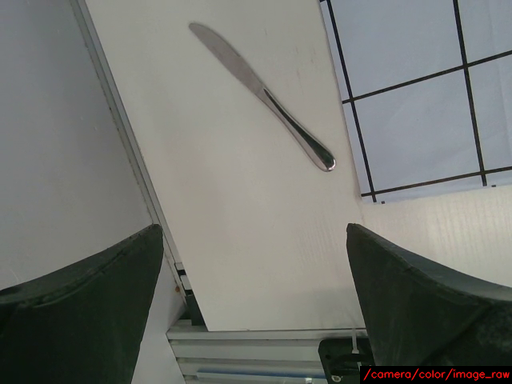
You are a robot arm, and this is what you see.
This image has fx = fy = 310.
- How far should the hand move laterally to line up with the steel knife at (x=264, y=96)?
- 0.9 cm right
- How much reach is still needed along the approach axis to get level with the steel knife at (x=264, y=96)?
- 17.0 cm
